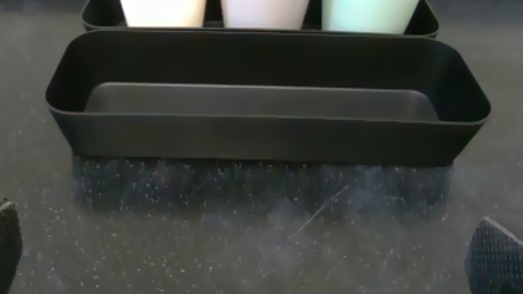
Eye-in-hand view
Actual length of the tray @ (265, 130), please. (in cm)

26.4

What's the depth of the tray @ (265, 130) in this frame? (in cm)

26.5

